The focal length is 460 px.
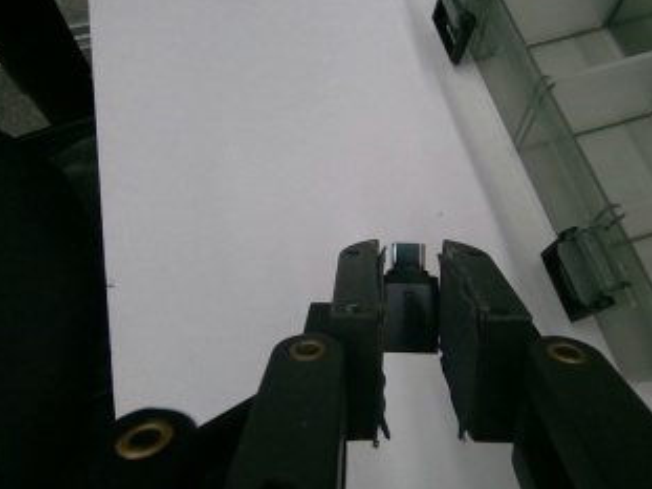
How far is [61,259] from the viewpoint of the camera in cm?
23.7

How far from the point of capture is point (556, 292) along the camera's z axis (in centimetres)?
16.0

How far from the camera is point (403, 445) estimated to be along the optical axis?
0.150 metres

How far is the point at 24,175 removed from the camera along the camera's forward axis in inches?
9.89

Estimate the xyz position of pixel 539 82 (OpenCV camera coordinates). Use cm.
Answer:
(7.0, -5.3, 14.4)

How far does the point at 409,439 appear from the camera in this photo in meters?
0.151

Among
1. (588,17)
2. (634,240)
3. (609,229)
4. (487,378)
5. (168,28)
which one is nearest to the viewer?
(487,378)

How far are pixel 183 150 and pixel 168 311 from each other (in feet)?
0.230

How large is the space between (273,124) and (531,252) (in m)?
0.119

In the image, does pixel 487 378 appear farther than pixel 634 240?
No

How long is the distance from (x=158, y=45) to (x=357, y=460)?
7.97 inches

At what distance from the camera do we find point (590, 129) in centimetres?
17.7

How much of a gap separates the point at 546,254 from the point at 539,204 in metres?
0.027

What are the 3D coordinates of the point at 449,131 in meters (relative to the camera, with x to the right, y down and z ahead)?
(0.052, -0.048, 0.189)

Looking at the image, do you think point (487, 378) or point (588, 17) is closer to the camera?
point (487, 378)

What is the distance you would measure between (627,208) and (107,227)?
0.187 metres

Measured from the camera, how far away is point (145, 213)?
192mm

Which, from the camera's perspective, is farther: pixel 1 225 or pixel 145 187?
pixel 1 225

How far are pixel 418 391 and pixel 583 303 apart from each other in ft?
0.202

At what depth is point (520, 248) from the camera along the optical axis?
0.550 ft

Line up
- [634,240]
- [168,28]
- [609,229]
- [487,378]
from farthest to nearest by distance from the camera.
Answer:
1. [168,28]
2. [634,240]
3. [609,229]
4. [487,378]

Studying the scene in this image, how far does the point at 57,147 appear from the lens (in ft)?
1.385

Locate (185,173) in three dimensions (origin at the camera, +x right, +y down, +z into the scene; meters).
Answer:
(-0.058, -0.030, 0.196)
